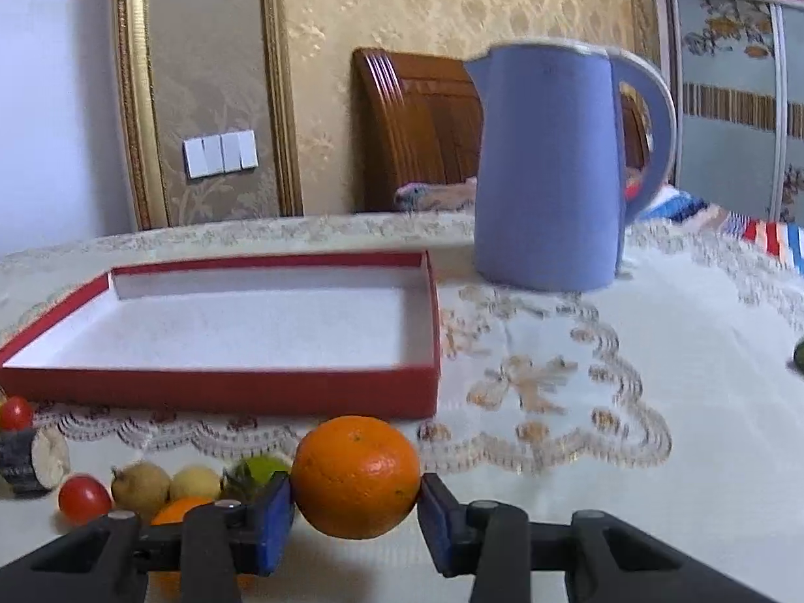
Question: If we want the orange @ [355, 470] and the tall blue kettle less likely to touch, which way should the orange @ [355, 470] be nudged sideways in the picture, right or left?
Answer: left

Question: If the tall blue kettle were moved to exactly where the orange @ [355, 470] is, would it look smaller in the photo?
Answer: no

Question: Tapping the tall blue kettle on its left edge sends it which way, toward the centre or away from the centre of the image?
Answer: away from the centre

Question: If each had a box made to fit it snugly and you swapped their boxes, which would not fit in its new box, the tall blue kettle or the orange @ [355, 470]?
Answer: the tall blue kettle

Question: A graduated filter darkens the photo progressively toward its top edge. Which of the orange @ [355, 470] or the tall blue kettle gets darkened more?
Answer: the tall blue kettle

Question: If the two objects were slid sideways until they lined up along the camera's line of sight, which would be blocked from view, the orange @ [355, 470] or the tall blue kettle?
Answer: the tall blue kettle

